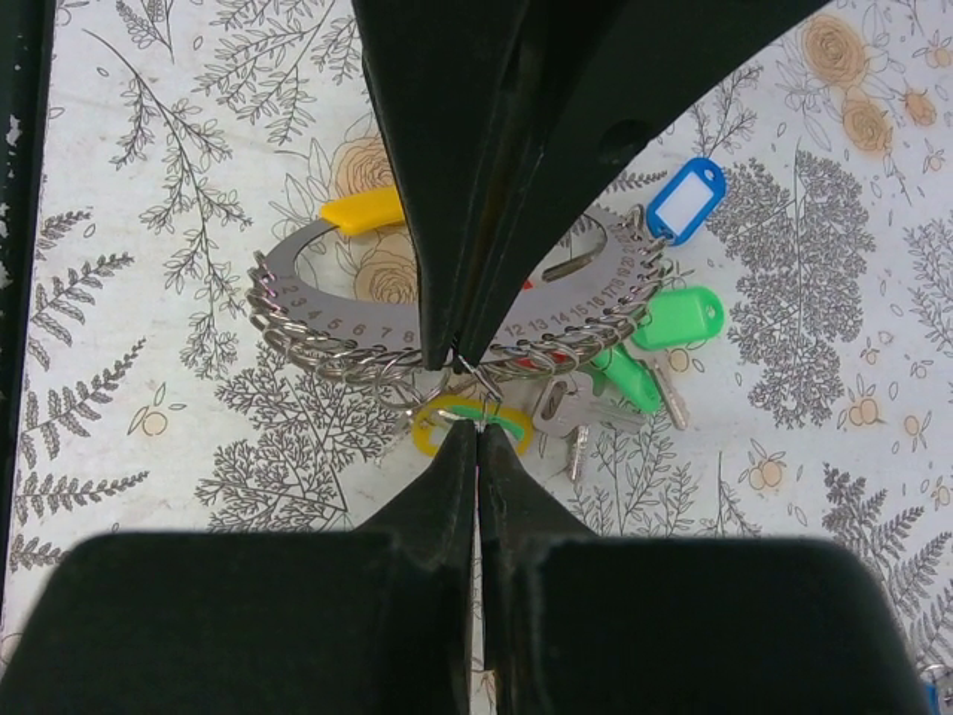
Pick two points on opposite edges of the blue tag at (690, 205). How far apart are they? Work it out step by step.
Physical size: about 2.1 cm
Edges: (667, 184), (704, 218)
Size in the image = sqrt((704 - 667)^2 + (218 - 184)^2) = 50 px
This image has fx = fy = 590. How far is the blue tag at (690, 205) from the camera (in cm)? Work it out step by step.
Depth = focal length * physical size / size in the image = 590 * 2.1 / 50 = 24.8 cm
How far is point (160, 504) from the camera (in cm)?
18.3
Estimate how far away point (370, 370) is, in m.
0.16
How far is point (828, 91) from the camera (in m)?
0.28
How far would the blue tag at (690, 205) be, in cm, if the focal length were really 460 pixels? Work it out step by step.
Depth = focal length * physical size / size in the image = 460 * 2.1 / 50 = 19.3 cm
